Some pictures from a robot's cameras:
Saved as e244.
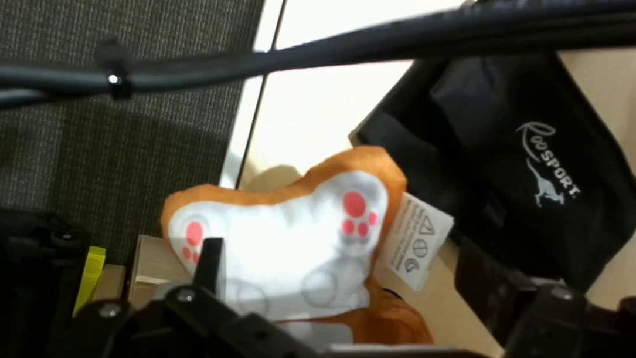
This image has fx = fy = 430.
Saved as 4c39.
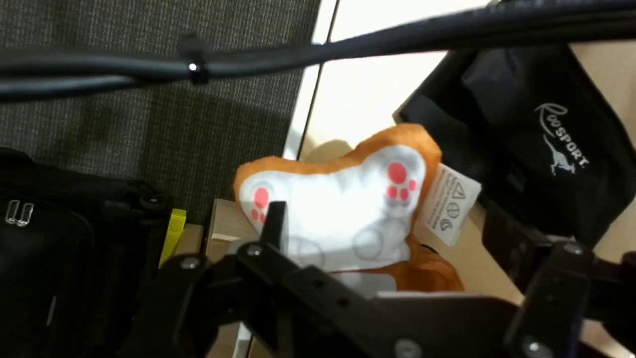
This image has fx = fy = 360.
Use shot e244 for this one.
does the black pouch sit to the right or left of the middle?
right
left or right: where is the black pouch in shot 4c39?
right
